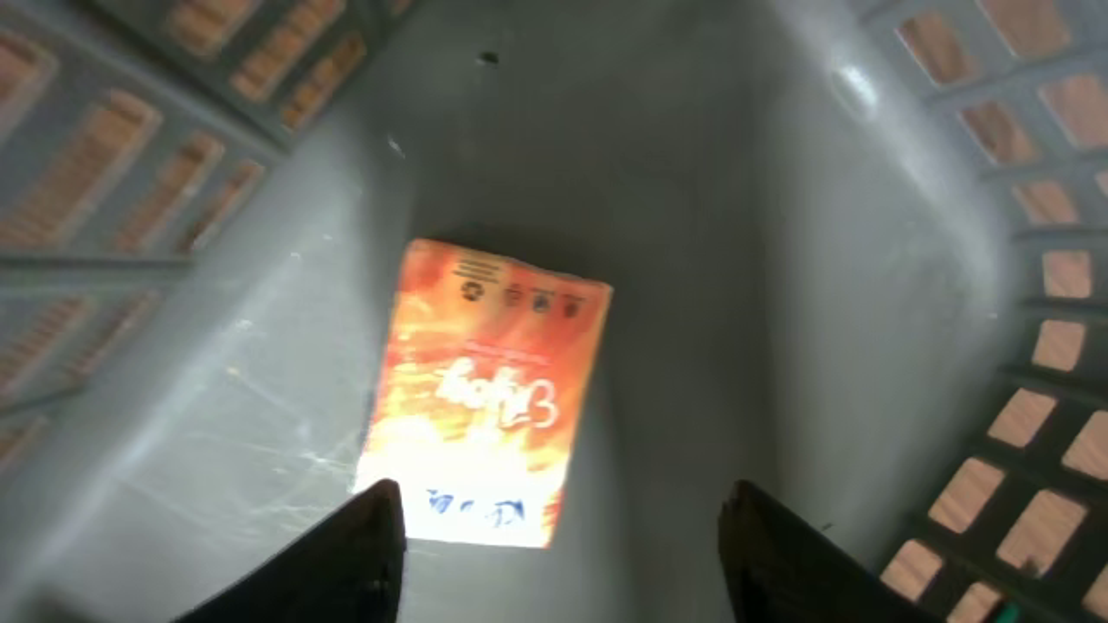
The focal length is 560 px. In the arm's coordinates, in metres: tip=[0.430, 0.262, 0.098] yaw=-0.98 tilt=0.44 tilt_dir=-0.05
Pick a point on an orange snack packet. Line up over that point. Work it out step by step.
Orange snack packet: pixel (497, 321)
Going straight down, the gripper lands at: (501, 425)
Gap right in the picture ≈ -0.001 m
Gap up in the picture ≈ 0.027 m
Picture right, in the arm's axes = (cos(yaw), sin(yaw)) = (cos(-0.98), sin(-0.98)) = (0.557, -0.830)
Picture up, in the arm's axes = (-sin(yaw), cos(yaw)) = (0.830, 0.557)
Move = gap right × picture right + gap up × picture up = -0.001 × (0.557, -0.830) + 0.027 × (0.830, 0.557) = (0.022, 0.016) m
New position = tip + move = (0.430, 0.262) + (0.022, 0.016) = (0.452, 0.278) m
Distance to move = √(0.022² + 0.016²) = 0.027 m
Lined up already (within 0.02 m)? 0.027 ≥ 0.02, so no
